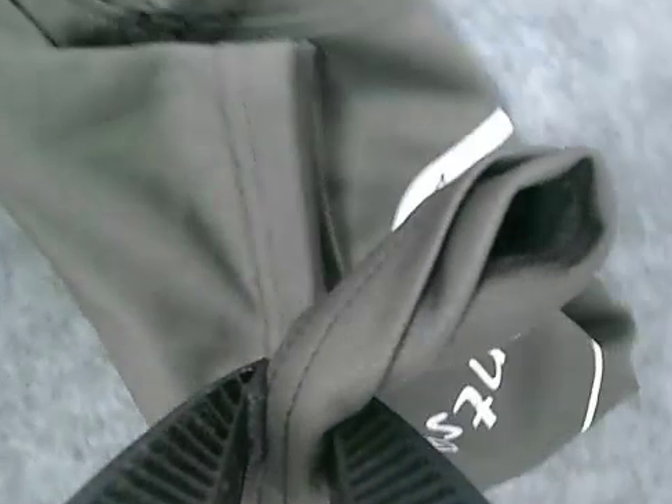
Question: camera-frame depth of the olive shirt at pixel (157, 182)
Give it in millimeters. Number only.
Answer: 164

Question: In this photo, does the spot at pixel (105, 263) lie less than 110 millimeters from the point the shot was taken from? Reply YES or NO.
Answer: NO

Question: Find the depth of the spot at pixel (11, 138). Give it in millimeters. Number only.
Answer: 158

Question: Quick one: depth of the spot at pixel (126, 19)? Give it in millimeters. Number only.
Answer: 159

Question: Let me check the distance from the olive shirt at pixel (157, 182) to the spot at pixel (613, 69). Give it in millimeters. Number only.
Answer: 135

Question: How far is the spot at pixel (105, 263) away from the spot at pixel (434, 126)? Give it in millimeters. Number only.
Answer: 97

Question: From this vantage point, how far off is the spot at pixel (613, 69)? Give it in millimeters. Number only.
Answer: 186

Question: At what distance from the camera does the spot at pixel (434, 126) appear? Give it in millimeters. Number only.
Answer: 173

